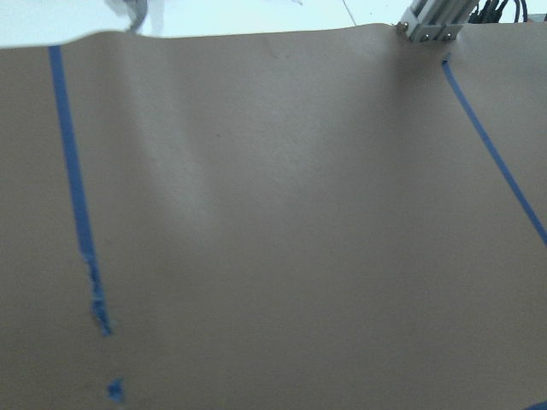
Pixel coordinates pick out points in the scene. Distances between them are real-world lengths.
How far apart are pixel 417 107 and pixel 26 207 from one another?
372 mm

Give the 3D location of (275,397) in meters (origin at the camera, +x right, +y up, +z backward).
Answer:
(0.001, -0.131, -0.272)

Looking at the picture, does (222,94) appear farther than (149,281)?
Yes

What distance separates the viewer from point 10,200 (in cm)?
29.2

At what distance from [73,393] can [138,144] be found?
7.45 inches

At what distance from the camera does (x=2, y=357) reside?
25.0 cm

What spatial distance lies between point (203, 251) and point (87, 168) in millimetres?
114

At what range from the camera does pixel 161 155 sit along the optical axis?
33.2 centimetres

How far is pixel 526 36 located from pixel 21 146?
1.936ft

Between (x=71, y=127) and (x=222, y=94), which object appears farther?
(x=222, y=94)

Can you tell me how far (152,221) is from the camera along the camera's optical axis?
0.308 m

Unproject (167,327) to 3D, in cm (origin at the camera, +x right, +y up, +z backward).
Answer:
(-7.4, -8.4, -27.8)

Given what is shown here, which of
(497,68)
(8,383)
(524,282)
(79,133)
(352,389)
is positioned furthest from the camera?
(497,68)

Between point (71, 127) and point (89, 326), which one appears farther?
point (71, 127)

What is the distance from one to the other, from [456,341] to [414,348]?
1.52 inches

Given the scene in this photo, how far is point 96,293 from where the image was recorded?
0.911 ft

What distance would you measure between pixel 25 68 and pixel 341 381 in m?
0.362

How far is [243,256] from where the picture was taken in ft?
1.018

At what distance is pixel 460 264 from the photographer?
34.6cm

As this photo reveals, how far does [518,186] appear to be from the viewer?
0.400 m

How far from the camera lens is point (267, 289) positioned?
30.3 centimetres

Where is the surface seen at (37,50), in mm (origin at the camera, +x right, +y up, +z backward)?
(-209, 138, -349)

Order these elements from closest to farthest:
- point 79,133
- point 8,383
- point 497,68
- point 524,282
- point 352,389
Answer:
point 8,383, point 352,389, point 79,133, point 524,282, point 497,68
